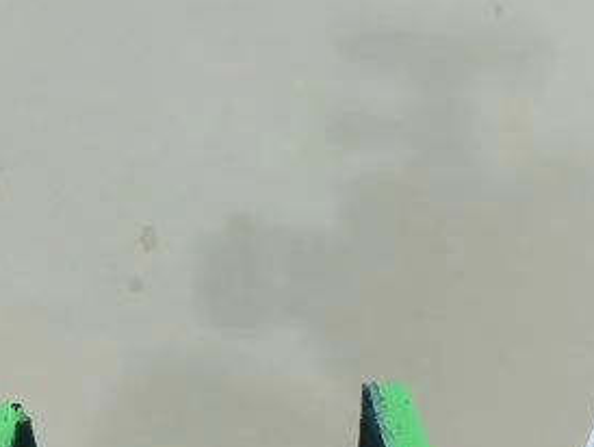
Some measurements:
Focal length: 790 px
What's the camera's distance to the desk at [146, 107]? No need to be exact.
The camera is 0.34 meters from the desk at [146, 107].
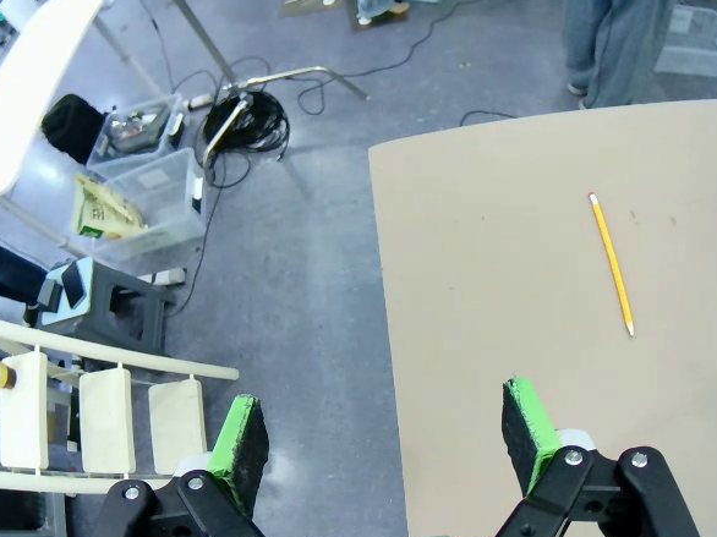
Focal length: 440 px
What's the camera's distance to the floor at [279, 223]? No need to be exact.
The camera is 1.66 meters from the floor at [279, 223].
